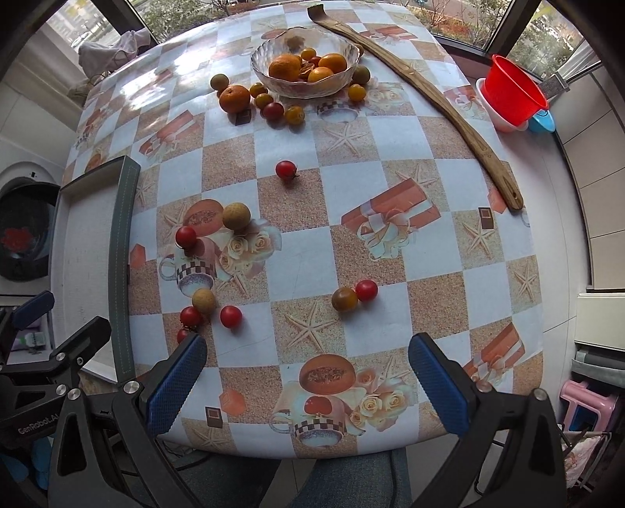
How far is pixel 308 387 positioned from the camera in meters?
0.213

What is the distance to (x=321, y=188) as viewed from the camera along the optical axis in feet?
0.757

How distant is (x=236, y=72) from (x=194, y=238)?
0.259 m

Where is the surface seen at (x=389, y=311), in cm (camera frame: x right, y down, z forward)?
(7.8, 4.2, 21.5)

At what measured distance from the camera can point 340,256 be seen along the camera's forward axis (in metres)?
0.224

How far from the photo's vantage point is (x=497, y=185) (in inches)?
8.14

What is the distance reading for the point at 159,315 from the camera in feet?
0.771

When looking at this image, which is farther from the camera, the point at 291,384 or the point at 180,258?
the point at 180,258

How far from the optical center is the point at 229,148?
0.800ft

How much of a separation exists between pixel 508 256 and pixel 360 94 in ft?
0.836

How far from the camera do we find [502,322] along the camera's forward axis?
19.8 cm

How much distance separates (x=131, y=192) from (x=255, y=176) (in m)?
0.176

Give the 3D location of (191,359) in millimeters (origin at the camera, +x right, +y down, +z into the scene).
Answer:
(-50, 40, 90)

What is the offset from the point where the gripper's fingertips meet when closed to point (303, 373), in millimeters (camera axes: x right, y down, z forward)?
(-4, 67, 87)

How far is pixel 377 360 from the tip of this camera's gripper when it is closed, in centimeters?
11.9

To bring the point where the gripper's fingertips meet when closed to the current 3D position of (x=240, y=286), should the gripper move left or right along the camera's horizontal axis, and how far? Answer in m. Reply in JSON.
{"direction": "left", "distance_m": 0.066}

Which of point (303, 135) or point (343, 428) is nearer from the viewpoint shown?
point (343, 428)

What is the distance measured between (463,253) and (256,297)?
0.216 meters

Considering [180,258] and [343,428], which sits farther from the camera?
[180,258]

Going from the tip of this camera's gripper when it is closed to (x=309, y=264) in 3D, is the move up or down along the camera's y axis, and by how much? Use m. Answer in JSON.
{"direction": "up", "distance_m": 0.038}

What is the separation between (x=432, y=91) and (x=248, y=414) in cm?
44.2

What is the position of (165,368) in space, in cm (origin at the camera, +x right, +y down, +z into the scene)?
(-5.4, 3.9, 7.4)

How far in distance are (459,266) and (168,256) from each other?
0.315m

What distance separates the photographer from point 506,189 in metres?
0.201

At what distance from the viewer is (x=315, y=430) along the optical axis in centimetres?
20.3
